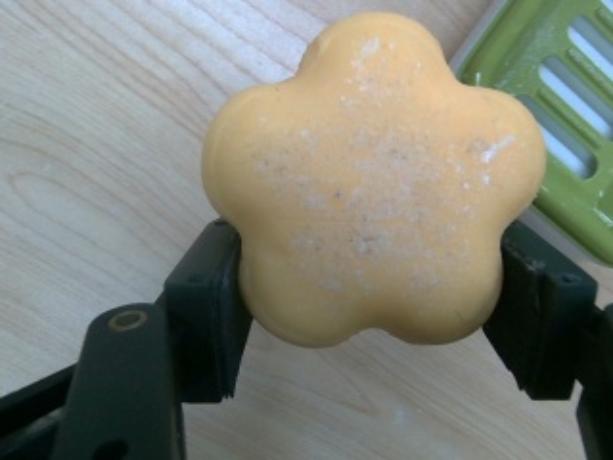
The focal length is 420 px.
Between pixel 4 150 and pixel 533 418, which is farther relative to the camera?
pixel 533 418

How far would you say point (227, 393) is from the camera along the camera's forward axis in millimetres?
76

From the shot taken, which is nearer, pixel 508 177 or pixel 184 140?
pixel 508 177

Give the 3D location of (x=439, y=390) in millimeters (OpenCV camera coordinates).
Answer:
(53, 64, 162)

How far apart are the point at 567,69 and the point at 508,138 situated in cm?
10.5

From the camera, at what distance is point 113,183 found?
0.147 meters

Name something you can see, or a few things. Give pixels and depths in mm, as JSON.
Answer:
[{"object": "orange flower-shaped soap", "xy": [374, 177], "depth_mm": 70}]

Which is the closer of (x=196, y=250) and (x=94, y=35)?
(x=196, y=250)

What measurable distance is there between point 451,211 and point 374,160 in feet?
0.053

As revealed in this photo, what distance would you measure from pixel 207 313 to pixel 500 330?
5.8 cm

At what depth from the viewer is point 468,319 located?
2.94 inches

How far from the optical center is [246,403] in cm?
15.8

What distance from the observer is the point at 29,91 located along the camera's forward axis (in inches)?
5.59

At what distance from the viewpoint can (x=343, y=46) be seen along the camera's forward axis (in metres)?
0.069

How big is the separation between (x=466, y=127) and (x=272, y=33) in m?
0.098

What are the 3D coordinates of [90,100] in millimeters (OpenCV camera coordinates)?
(-71, -43, 143)

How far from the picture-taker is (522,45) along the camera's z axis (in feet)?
0.459

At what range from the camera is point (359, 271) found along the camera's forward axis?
0.241 feet
